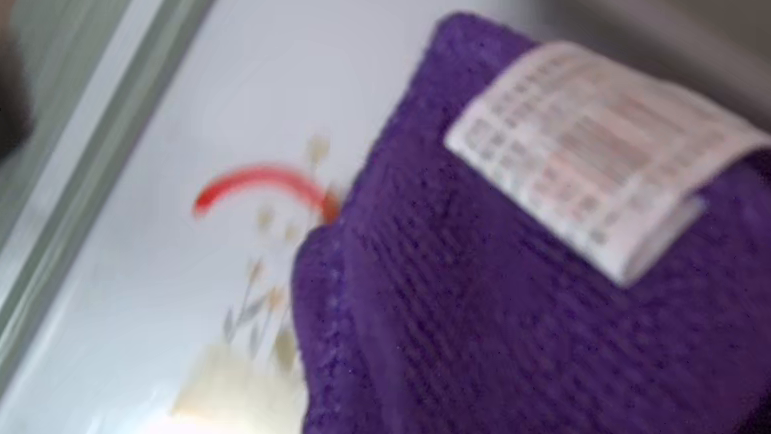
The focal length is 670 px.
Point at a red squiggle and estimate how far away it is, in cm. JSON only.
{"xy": [264, 173], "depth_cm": 12.5}
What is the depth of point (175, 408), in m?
0.127
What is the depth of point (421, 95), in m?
0.085
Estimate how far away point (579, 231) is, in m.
0.067
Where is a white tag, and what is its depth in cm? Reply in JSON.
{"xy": [598, 144], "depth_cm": 7.1}
